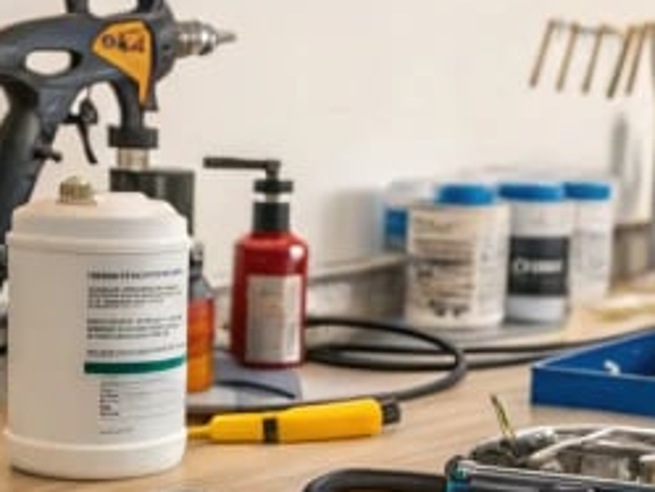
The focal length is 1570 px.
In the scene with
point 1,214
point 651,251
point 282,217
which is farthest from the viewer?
point 651,251

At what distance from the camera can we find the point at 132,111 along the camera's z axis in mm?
1159

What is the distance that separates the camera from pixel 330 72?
4.98 feet

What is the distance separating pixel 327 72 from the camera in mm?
1514

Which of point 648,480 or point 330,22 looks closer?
point 648,480

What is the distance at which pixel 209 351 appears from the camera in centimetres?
117

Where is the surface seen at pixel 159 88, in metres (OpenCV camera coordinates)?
(-0.14, -0.13, 1.30)

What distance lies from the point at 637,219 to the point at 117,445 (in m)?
1.34

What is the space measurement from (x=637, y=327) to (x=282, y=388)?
1.73 feet

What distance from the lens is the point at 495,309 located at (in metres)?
1.54

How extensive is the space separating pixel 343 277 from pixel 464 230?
0.47 ft

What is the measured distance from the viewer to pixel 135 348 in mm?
904

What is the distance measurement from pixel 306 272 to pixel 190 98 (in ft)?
0.59

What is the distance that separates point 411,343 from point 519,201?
0.23 meters

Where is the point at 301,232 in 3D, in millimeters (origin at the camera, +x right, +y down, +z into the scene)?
(-26, -12, 1509)

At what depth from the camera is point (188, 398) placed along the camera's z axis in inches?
44.1

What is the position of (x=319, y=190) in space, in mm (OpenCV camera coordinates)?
(-8, -53, 1524)

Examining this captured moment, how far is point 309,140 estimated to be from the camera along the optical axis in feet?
4.93

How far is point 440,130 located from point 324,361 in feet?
1.44

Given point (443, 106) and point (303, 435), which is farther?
point (443, 106)

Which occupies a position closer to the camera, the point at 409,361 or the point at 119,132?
the point at 119,132

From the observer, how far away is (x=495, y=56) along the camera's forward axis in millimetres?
1786

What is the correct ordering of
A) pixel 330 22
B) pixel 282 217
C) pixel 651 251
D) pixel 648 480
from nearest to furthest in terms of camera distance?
pixel 648 480
pixel 282 217
pixel 330 22
pixel 651 251
